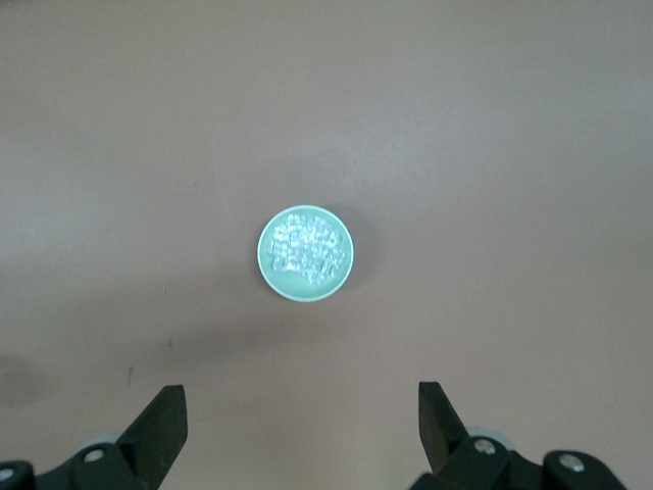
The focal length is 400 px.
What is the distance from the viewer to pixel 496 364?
2.083 ft

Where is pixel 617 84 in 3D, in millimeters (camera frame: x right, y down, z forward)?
(433, -244, 587)

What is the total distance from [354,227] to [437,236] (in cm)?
12.8

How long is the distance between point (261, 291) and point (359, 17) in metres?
0.430

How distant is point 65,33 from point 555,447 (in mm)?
999

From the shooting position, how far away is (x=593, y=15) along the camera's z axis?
1.886 ft

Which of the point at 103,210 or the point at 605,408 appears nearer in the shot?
the point at 103,210

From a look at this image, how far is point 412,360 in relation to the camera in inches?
24.81

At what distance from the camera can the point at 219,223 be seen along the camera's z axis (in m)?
0.598

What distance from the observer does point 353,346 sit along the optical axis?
62.5 cm

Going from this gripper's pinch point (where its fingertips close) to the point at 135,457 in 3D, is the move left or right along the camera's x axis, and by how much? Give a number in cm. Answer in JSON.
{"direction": "left", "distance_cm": 4.5}

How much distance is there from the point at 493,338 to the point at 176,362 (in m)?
0.506

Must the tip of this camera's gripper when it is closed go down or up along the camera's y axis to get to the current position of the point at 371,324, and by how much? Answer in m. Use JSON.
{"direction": "down", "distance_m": 0.062}

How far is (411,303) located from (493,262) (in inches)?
5.60

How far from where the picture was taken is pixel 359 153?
0.591 m

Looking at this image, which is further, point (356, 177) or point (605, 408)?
point (605, 408)

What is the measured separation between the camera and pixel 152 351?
0.618 metres

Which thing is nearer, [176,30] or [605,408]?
[176,30]

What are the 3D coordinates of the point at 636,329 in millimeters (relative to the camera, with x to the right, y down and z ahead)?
(498, 134, 634)

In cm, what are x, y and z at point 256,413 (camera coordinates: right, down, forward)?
(-11.6, 27.0, 63.4)

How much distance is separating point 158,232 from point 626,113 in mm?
732

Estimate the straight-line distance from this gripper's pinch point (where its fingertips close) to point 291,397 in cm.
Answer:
50.5

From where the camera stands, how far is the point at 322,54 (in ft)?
1.881

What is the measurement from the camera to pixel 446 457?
115 mm

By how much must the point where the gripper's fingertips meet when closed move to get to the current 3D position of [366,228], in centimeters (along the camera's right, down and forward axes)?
(6.9, -8.8, 44.0)
